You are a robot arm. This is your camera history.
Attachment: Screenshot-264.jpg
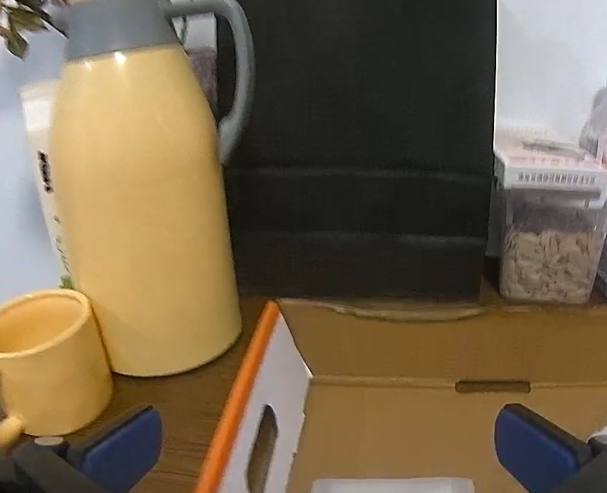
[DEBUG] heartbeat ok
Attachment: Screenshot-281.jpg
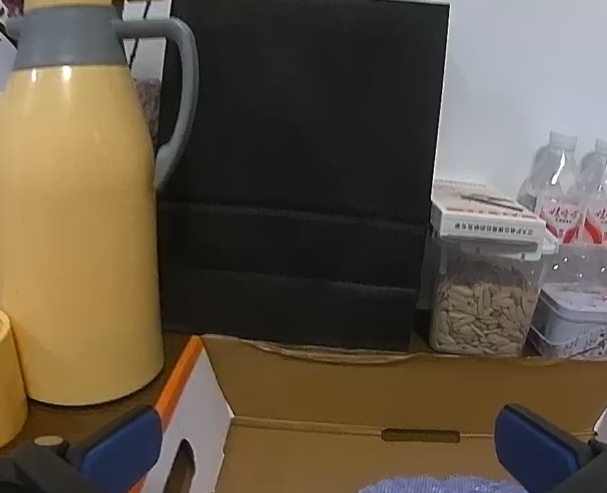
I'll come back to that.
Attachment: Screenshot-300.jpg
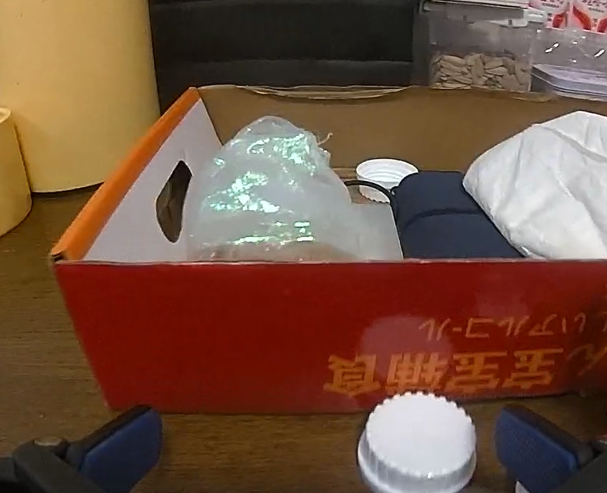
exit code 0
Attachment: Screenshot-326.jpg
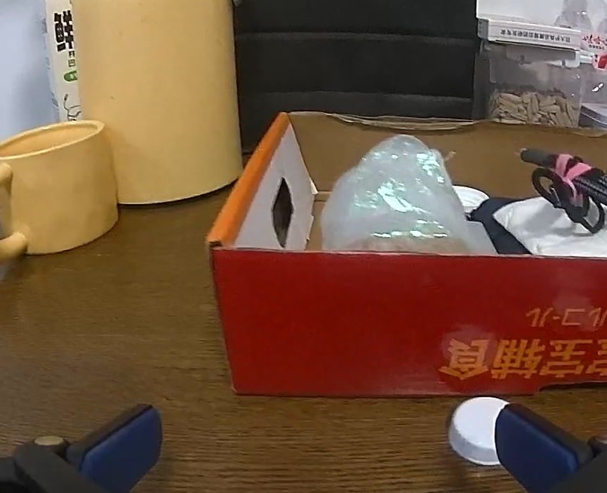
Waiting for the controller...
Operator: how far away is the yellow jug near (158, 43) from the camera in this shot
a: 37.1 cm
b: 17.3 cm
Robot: a
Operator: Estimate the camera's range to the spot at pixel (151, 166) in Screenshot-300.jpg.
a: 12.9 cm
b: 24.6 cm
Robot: b
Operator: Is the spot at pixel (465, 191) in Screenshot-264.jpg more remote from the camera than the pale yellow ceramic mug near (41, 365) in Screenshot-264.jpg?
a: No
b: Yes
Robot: b
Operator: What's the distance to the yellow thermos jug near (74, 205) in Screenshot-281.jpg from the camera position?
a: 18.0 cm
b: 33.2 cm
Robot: b
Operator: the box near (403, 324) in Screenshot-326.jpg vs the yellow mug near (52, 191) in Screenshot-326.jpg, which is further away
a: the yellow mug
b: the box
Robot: a
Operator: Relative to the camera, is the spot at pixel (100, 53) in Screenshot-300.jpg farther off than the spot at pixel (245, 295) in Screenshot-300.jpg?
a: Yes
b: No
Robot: a
